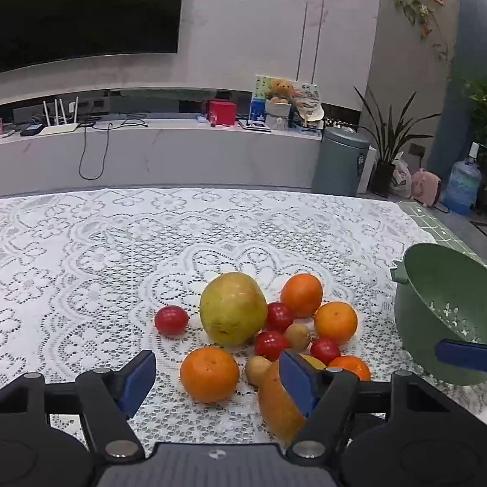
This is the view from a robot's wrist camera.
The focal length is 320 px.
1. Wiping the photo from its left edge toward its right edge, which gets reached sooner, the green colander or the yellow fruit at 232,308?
the yellow fruit
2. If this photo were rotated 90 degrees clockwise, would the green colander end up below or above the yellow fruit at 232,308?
below
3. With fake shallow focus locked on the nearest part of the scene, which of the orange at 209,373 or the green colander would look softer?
the green colander
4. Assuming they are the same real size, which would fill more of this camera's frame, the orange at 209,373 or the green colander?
the orange
